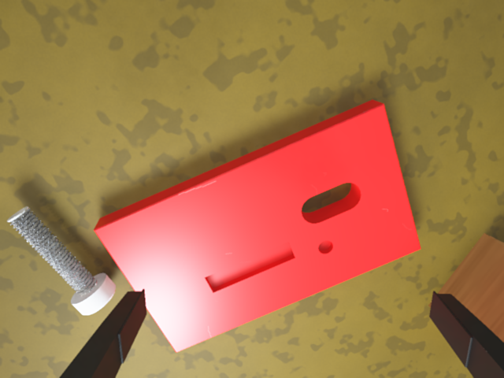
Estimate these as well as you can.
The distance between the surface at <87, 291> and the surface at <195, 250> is 53 mm.
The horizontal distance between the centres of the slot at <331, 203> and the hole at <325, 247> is 23 mm.
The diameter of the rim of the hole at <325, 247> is 7 mm.
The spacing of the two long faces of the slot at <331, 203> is 14 mm.
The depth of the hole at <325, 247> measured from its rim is 3 mm.
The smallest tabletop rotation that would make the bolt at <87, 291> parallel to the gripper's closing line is 61 deg.
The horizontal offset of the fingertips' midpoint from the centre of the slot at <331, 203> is 34 mm.
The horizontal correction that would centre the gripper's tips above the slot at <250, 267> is 19 mm.
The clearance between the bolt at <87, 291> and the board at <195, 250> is 8 mm.
